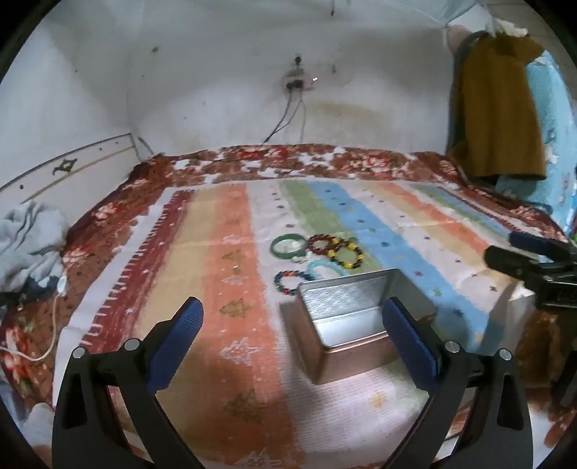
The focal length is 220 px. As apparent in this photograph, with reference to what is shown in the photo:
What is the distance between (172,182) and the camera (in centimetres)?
78.6

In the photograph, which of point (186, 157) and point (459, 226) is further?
point (186, 157)

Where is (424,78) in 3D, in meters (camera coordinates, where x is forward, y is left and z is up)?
(1.017, -0.909, 1.102)

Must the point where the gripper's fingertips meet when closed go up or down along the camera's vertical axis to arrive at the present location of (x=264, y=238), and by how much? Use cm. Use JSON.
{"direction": "up", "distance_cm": 3.4}

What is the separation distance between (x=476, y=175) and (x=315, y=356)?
4.859 feet

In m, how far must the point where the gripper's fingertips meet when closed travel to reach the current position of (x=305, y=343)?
0.110

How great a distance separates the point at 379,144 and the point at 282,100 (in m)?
0.654

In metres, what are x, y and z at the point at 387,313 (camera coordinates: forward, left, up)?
(0.100, -0.048, -0.038)

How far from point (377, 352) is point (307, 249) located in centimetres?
26.5

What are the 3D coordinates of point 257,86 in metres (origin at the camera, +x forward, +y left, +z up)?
(0.984, 0.186, 0.821)

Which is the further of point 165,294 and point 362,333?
point 165,294

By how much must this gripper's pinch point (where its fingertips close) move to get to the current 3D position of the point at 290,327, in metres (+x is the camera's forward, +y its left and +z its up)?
(0.134, 0.002, -0.078)

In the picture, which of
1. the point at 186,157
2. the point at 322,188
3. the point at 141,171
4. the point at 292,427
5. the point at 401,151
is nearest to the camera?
the point at 292,427

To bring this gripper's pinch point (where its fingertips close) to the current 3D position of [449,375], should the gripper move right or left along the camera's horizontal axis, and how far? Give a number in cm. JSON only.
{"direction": "right", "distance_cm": 5.0}

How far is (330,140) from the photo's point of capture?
119.9cm

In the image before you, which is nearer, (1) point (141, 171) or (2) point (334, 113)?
(1) point (141, 171)

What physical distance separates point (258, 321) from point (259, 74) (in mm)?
1211

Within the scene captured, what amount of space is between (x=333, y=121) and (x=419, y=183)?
593 millimetres

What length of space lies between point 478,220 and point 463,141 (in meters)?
0.931

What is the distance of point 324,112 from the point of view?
1111mm

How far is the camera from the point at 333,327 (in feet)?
0.880

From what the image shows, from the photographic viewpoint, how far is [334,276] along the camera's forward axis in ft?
1.209

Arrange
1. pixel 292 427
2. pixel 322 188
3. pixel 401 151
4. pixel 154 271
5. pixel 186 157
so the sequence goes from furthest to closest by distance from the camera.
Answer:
pixel 401 151, pixel 186 157, pixel 322 188, pixel 154 271, pixel 292 427

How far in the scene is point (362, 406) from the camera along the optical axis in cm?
17.2

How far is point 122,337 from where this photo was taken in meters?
0.204

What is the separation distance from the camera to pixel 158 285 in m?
0.311

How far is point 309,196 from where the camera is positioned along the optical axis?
705 millimetres
